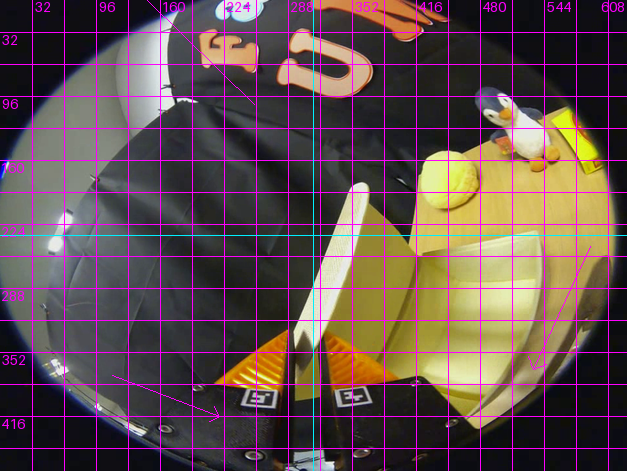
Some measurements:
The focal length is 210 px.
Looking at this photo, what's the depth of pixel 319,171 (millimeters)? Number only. 911
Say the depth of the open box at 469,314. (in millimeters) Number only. 290
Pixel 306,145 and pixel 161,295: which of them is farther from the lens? pixel 306,145
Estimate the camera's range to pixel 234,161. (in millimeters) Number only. 866
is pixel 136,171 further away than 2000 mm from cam no
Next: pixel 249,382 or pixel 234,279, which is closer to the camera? pixel 249,382
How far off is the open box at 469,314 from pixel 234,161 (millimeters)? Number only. 1016
